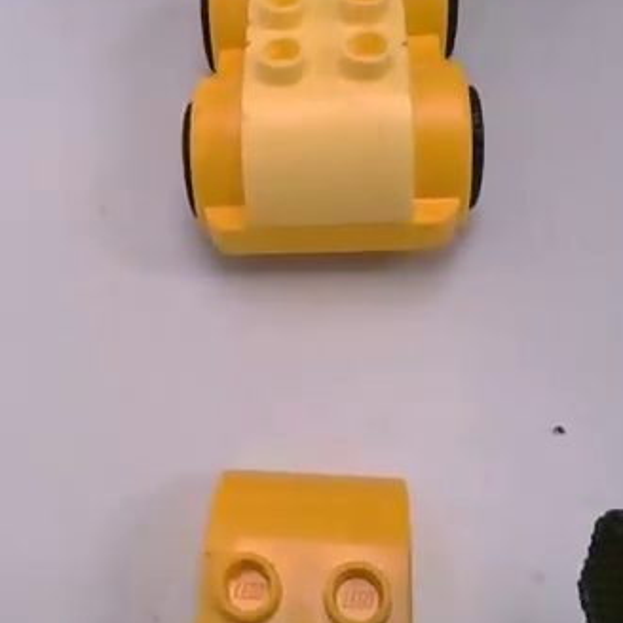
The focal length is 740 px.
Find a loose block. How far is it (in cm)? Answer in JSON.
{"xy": [301, 587], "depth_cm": 10.7}
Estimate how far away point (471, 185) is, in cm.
14.6
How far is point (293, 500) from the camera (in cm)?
11.6
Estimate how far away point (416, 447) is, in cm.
13.9
